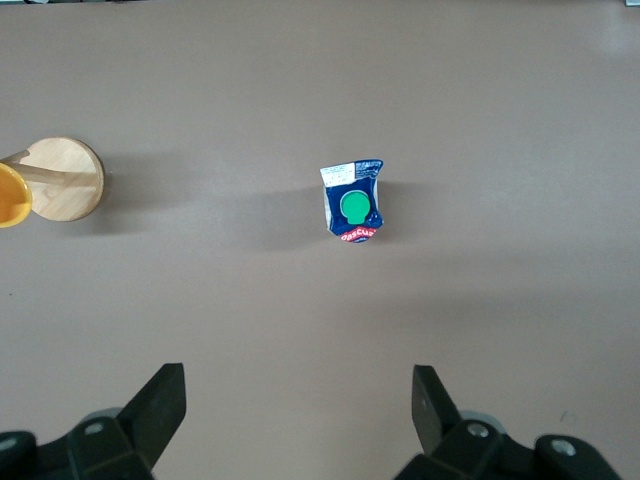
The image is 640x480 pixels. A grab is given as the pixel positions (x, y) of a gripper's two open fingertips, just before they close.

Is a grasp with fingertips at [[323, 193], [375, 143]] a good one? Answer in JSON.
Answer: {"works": false, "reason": "slips"}

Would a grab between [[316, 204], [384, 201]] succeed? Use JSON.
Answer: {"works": true}

